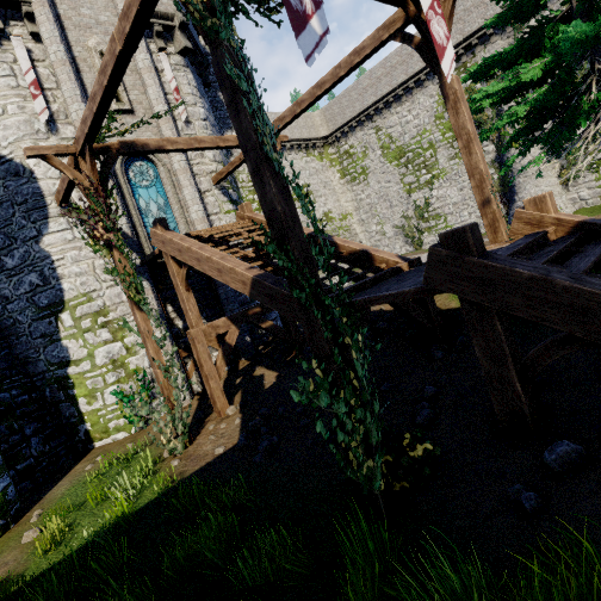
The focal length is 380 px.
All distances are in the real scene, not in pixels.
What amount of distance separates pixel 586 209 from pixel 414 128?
1361 centimetres

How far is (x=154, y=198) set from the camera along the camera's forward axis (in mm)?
13701

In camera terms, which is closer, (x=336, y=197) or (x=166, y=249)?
(x=166, y=249)

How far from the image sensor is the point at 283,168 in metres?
4.39

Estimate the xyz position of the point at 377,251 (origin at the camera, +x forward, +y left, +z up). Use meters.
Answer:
(9.23, -1.81, 1.20)

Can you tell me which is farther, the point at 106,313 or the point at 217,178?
the point at 217,178

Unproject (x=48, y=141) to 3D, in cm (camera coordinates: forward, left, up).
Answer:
(1153, 804, 508)

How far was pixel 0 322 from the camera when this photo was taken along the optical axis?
1174cm

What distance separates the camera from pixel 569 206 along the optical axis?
25854 mm

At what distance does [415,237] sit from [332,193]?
920 centimetres

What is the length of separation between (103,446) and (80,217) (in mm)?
7352

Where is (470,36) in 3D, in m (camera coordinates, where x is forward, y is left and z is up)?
(26.39, -11.56, 18.13)

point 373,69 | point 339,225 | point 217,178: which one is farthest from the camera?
point 339,225

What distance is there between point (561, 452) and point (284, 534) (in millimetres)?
3116

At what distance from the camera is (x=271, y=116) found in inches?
1303

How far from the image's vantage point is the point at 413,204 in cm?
3343

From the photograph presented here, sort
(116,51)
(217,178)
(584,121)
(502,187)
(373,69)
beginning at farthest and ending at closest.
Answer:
(373,69) > (502,187) > (217,178) > (584,121) > (116,51)

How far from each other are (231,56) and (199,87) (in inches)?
568

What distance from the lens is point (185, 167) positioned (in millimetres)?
13875

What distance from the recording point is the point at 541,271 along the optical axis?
13.7 feet

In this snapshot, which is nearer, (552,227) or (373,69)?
(552,227)

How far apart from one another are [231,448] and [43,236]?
28.9ft

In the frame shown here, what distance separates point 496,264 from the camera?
4.33 meters
